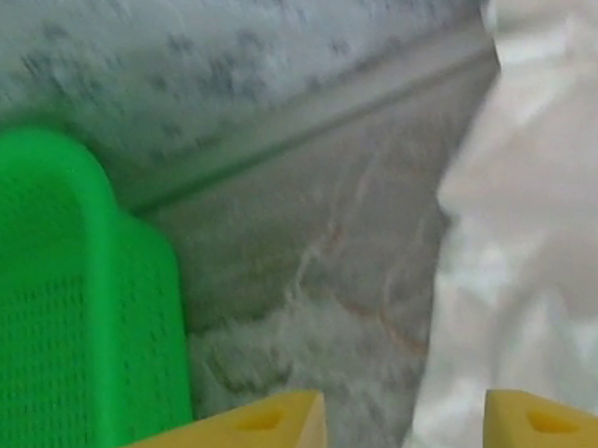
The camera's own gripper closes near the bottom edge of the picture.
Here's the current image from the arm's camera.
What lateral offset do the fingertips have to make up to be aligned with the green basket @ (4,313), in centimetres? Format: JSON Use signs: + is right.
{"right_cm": -25.6}
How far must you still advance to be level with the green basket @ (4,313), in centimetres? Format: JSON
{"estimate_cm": 27.0}
